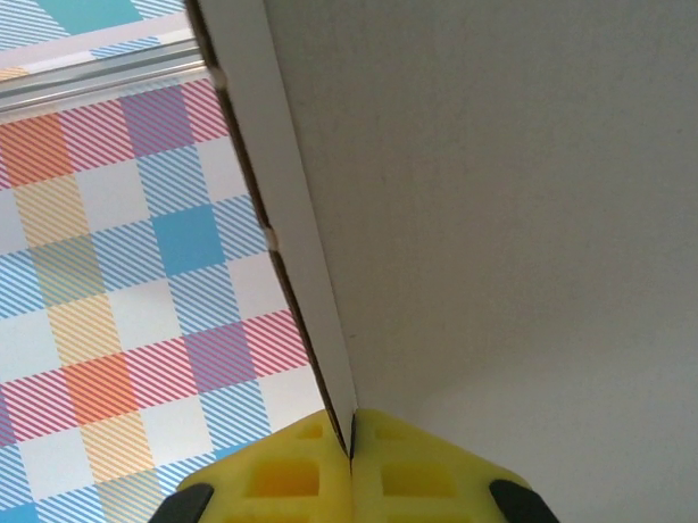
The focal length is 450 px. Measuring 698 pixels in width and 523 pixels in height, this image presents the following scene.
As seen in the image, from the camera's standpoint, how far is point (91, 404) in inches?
24.60

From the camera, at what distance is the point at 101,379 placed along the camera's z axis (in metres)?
0.626

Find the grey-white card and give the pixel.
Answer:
[496,217]

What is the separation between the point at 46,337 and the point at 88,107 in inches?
12.99

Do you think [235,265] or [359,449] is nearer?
[359,449]

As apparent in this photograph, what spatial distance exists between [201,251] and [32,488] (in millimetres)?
413

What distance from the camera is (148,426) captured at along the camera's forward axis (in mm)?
631

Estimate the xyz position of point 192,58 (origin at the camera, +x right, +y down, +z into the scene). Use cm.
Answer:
(-21.6, -28.1, 61.4)

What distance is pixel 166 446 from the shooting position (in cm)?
63.3

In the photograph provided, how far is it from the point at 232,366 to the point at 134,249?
21.7 cm

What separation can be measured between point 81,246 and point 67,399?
0.219 metres

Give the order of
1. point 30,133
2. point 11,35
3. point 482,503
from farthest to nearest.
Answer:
1. point 30,133
2. point 11,35
3. point 482,503

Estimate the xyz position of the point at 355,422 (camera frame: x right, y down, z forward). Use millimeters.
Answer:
(1, 30, 83)

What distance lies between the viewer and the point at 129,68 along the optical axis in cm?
60.5

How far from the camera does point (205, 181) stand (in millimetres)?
636

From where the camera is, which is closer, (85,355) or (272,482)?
(272,482)

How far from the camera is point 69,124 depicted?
0.619 metres

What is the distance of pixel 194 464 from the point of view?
0.636 metres
